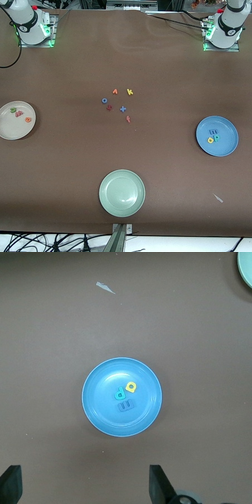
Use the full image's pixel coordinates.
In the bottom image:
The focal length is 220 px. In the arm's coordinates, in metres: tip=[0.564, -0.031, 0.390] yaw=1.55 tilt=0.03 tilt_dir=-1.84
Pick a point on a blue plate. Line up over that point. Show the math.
Blue plate: pixel (102, 415)
Going straight down, the gripper lands at: (100, 400)
Gap right in the picture ≈ 0.007 m
Gap up in the picture ≈ -0.038 m
Picture right, in the arm's axes = (cos(yaw), sin(yaw)) = (cos(1.55), sin(1.55)) = (0.021, 1.000)
Picture up, in the arm's axes = (-sin(yaw), cos(yaw)) = (-1.000, 0.021)
Move = gap right * picture right + gap up * picture up = 0.007 * (0.021, 1.000) + (-0.038) * (-1.000, 0.021) = (0.038, 0.006) m
Target = tip + move = (0.564, -0.031) + (0.038, 0.006) = (0.602, -0.025) m
Distance to move = sqrt(0.038^2 + 0.006^2) = 0.038 m
Lined up before moving (within 0.02 m)? 0.038 >= 0.02, so no
